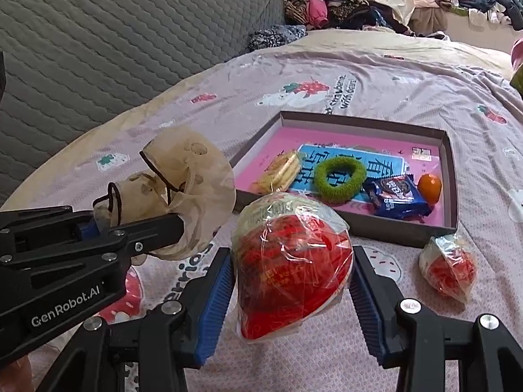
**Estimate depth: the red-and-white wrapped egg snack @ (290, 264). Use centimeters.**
9.7 cm

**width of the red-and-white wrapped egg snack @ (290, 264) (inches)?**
1.9 in

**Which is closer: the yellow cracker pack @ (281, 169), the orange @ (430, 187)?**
the orange

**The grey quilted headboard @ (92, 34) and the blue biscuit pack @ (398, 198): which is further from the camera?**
the grey quilted headboard

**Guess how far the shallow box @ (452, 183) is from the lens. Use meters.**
0.309 m

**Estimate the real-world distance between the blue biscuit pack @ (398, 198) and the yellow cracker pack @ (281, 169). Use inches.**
5.7 in

